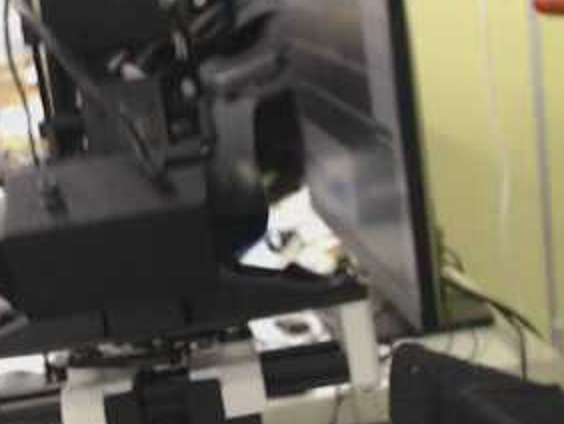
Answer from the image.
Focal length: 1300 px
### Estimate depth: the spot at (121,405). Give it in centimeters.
47.3cm

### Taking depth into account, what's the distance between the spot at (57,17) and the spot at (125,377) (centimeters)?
13.6cm

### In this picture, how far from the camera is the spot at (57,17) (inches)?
19.1in

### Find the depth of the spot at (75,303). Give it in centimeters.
41.2cm

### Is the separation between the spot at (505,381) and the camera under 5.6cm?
nope

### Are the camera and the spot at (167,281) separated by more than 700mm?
nope

